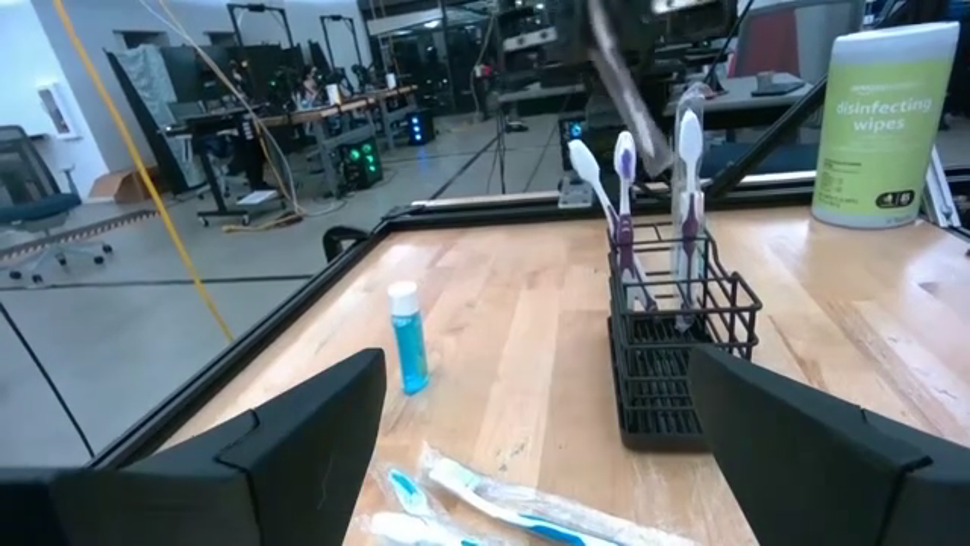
- the white cap @ (402, 290) depth from viewpoint: 389 millimetres
- the holder @ (655, 363) depth from viewpoint: 366 millimetres
- the white toothbrush @ (691, 134) depth from viewpoint: 324 millimetres
- side offset from the jaws to the white toothbrush @ (691, 134): 123 millimetres to the right
- sideways offset of the white cap @ (402, 290) from fingertips: 80 millimetres to the left
- in-hand camera vertical offset from the tool axis to the holder @ (655, 363): 129 millimetres down
